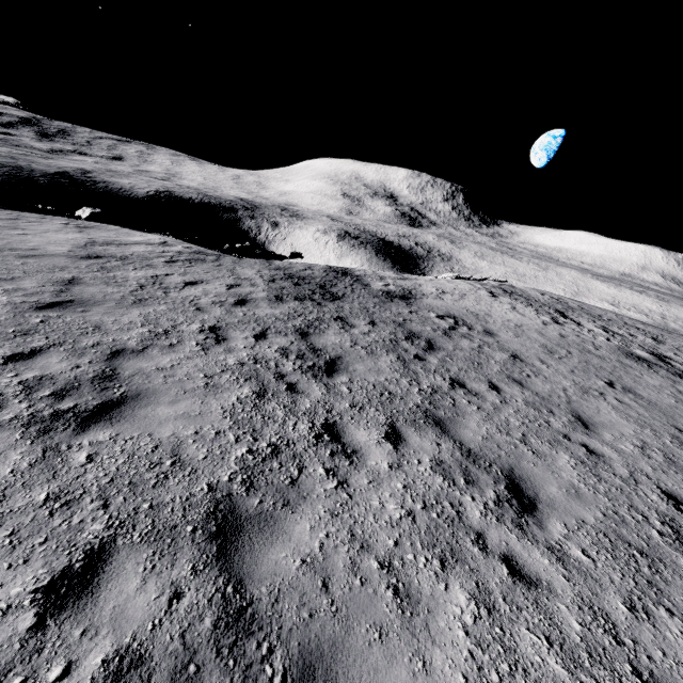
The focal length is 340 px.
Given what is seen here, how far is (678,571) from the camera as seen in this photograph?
13.6 ft

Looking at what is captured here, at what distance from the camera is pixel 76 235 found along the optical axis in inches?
513

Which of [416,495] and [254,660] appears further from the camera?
[416,495]

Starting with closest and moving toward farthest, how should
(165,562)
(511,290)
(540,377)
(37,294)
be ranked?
(165,562)
(37,294)
(540,377)
(511,290)

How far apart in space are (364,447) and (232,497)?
2.06 m

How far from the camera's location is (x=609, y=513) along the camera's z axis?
493 cm

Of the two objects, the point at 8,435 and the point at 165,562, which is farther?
the point at 8,435

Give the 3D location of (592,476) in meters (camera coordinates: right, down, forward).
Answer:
(4.24, 2.28, 5.76)

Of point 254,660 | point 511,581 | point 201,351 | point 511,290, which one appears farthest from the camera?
point 511,290

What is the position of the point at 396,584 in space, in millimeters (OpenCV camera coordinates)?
(525, 2319, 3262)

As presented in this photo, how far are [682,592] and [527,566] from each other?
182cm

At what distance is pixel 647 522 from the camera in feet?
16.3

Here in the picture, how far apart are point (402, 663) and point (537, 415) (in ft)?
20.4

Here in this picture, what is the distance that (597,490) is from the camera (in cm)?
543

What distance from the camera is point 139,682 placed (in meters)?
2.18

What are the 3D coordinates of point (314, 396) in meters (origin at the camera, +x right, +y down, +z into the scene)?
(-0.49, 0.99, 6.14)

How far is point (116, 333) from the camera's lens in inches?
260

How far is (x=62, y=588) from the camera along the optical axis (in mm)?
2545

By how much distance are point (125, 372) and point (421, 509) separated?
4.87m

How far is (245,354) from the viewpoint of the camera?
7066 mm

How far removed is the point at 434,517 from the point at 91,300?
8277mm

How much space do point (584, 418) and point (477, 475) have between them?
4506mm

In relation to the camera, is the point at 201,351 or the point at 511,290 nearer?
the point at 201,351
